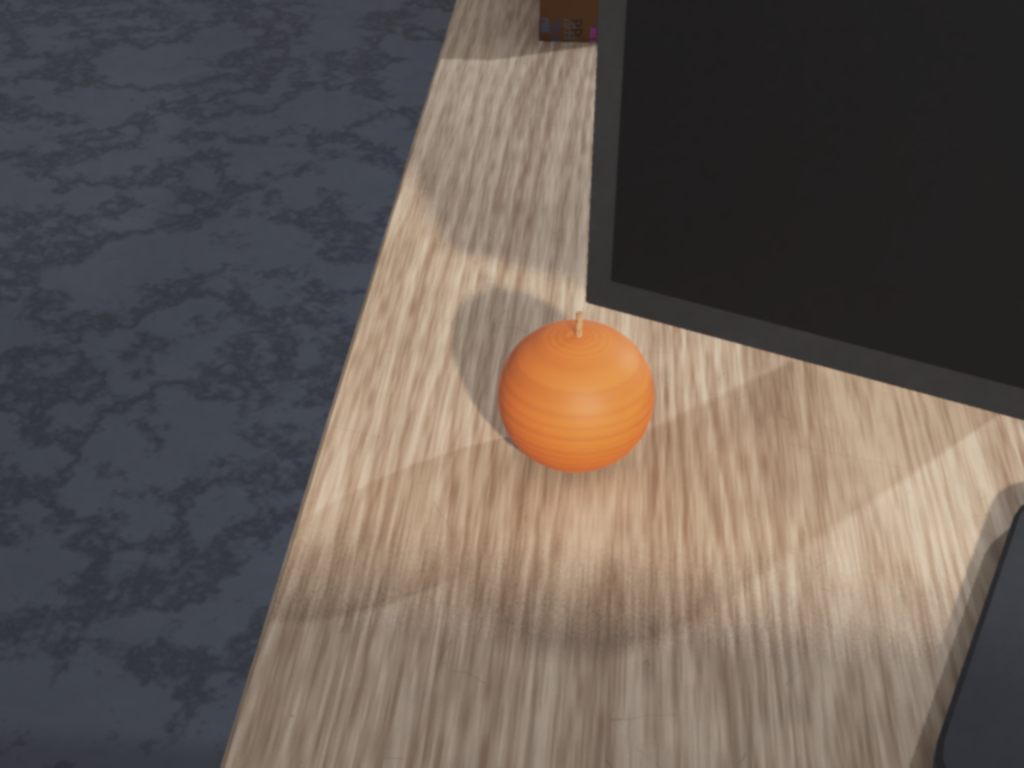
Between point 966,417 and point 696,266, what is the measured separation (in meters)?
0.192

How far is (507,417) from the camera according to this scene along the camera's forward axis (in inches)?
22.05

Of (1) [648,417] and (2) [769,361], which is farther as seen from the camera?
(2) [769,361]

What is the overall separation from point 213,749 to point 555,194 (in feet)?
2.858

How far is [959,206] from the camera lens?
424mm

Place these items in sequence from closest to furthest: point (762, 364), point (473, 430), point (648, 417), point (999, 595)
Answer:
point (999, 595) → point (648, 417) → point (473, 430) → point (762, 364)

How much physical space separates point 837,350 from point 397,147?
207.7 centimetres

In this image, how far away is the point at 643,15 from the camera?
43.7 centimetres

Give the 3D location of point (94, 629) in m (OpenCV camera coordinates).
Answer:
(-0.438, 0.257, 1.570)

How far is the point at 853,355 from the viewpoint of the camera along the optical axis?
1.529 ft

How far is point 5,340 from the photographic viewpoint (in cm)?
200.9

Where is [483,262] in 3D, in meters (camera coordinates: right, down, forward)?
(-0.013, -0.057, 0.705)

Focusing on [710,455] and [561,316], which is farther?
[561,316]

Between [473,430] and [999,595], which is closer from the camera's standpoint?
[999,595]

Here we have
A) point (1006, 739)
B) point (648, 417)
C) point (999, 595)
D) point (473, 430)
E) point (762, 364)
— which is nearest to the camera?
point (1006, 739)

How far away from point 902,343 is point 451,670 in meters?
0.179

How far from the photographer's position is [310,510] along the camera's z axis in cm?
55.7

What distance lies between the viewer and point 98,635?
1.563 meters

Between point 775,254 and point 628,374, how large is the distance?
0.105 metres

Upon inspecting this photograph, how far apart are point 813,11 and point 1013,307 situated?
103mm

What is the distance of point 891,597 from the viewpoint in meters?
0.523

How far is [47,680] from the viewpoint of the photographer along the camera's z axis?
1511 millimetres

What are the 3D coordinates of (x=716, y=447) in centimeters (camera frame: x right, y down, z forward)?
(8.1, 2.5, 59.1)
